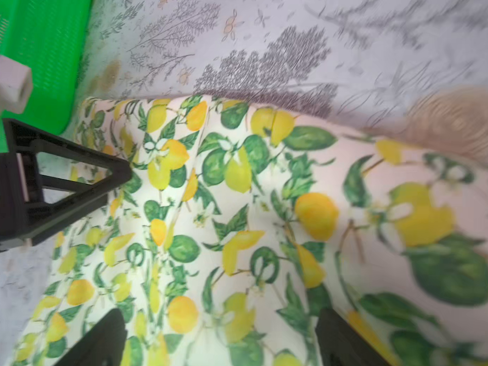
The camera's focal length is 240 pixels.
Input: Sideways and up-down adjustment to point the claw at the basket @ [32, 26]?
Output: left by 25.9 centimeters, then up by 12.8 centimeters
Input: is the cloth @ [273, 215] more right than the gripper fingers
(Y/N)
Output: Y
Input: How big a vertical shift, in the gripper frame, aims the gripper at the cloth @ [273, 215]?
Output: up by 1.8 centimeters
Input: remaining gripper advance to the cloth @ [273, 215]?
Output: 4.8 centimeters
